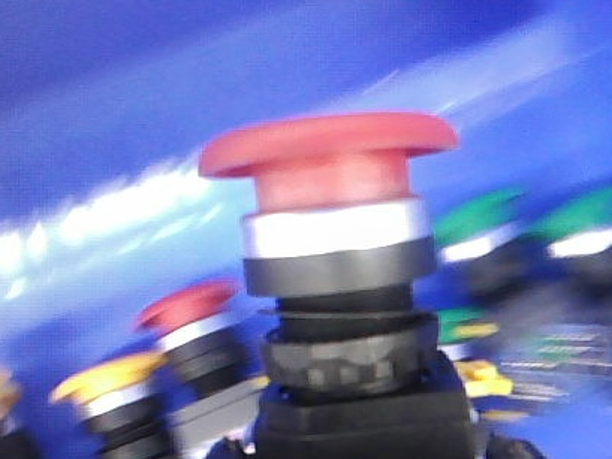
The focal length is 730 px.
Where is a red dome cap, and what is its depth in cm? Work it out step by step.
Pixel: (326, 162)
Opposite edges: (201, 173), (442, 150)
Apparent size = sqrt((442 - 201)**2 + (173 - 150)**2) = 242 px
Actual size ~ 3.8 cm
Distance from the camera = focal length * actual size / apparent size = 730 * 3.8 / 242 = 11.5 cm
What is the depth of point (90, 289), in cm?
29.0
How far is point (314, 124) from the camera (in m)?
0.102
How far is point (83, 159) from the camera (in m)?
0.296
